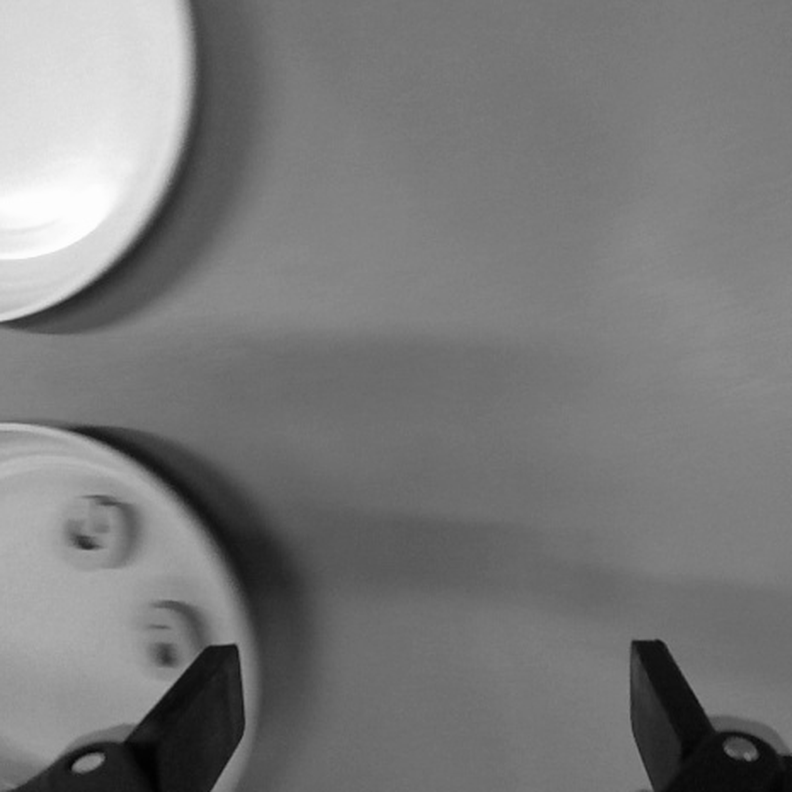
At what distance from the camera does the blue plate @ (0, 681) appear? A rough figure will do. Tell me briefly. Its depth is about 0.30 m.
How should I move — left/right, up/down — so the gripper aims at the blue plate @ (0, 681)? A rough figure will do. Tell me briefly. The move is 0.21 m left and 0.08 m down.
